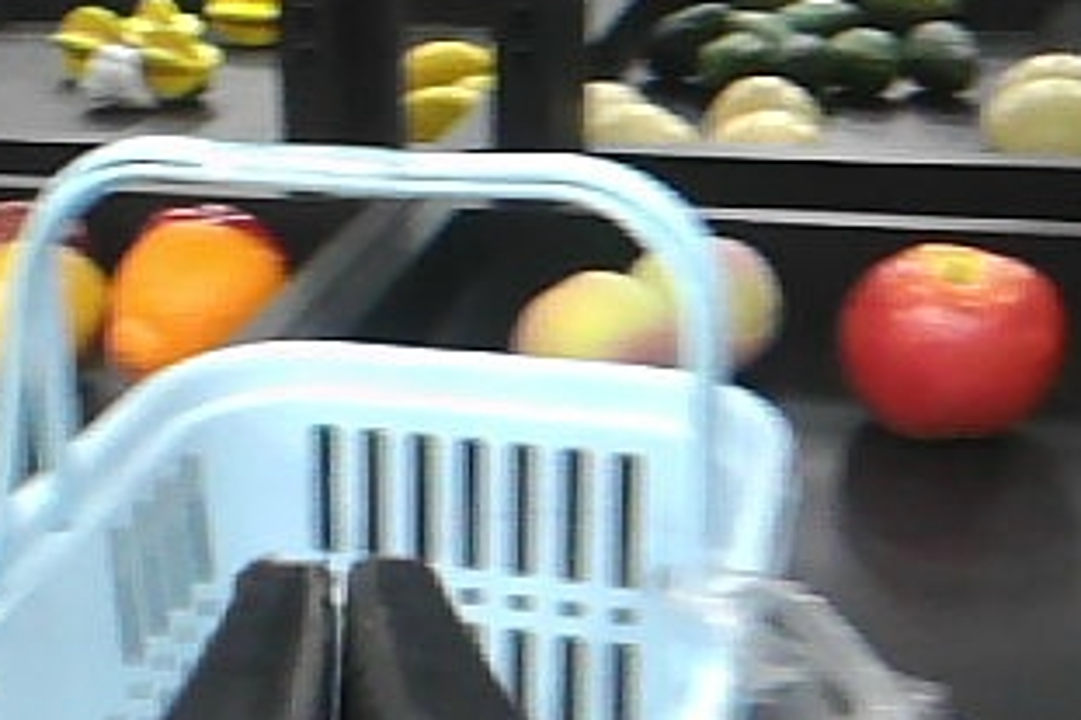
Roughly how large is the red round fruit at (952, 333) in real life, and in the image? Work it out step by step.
True size ≈ 9.1 cm
Endpoints: (952, 245), (952, 436)
Size in the image = 436 − 245 = 191 px
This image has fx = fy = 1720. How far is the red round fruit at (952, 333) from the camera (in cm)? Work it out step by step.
Depth = focal length × true size ÷ size in the image = 1720 × 9.1 ÷ 191 = 81.9 cm
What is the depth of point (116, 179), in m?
0.43
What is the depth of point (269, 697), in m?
0.09
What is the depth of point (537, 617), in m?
0.55
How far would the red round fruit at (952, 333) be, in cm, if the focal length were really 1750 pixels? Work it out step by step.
Depth = focal length × true size ÷ size in the image = 1750 × 9.1 ÷ 191 = 83.4 cm
